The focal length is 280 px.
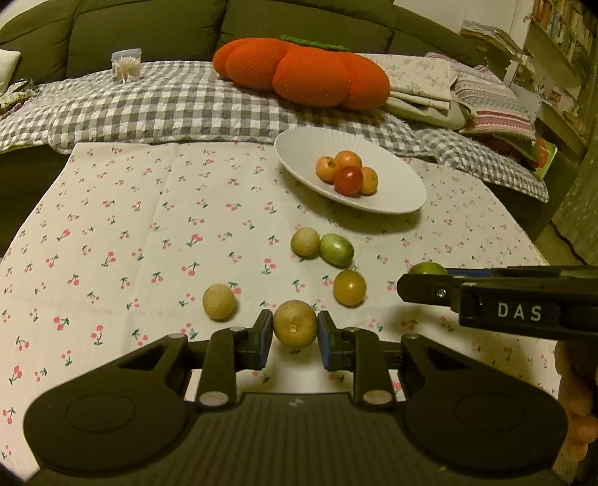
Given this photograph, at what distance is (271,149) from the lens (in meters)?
0.41

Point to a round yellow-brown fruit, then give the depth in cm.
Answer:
(295,322), 14.1 cm

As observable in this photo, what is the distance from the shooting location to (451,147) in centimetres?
53.9

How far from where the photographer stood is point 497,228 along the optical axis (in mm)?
392

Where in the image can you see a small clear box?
(127, 64)

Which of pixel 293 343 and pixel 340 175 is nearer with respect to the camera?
pixel 293 343

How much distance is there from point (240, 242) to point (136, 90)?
1.200ft

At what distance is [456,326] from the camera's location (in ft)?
0.77

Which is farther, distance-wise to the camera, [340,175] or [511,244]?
[511,244]

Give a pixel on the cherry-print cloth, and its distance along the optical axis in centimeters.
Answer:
(150, 243), 24.0 centimeters

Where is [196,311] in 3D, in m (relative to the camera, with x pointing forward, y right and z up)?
(0.202, -0.077, -0.047)

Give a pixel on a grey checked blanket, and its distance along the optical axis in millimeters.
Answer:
[168, 101], 368 millimeters

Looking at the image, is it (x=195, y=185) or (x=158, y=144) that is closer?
(x=195, y=185)

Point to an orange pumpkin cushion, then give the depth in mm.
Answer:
(307, 71), 374 mm

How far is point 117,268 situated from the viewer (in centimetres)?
21.1

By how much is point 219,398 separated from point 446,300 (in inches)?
5.49

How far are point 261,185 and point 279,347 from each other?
201 millimetres

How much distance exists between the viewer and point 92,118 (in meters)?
0.33

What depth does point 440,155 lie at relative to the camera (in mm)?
543

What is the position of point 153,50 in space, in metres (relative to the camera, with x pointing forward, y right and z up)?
(0.627, -0.450, 0.637)

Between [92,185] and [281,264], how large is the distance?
0.27 meters

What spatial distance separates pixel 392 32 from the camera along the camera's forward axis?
2.424ft
